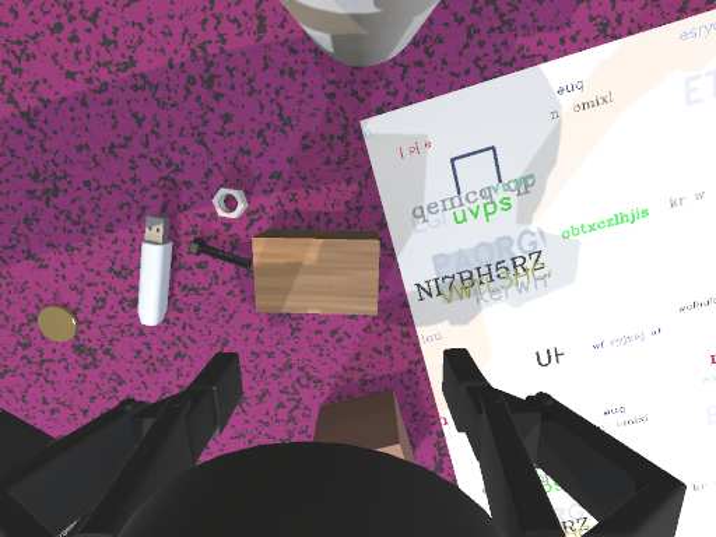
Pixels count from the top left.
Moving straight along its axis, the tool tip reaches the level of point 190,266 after 0.042 metres.
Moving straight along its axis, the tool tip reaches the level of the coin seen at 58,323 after 0.041 metres.
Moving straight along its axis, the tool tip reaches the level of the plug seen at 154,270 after 0.029 metres.
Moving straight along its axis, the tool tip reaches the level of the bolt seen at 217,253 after 0.036 metres.
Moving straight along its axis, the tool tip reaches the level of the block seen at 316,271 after 0.015 metres.
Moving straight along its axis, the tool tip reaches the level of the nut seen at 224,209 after 0.038 metres.
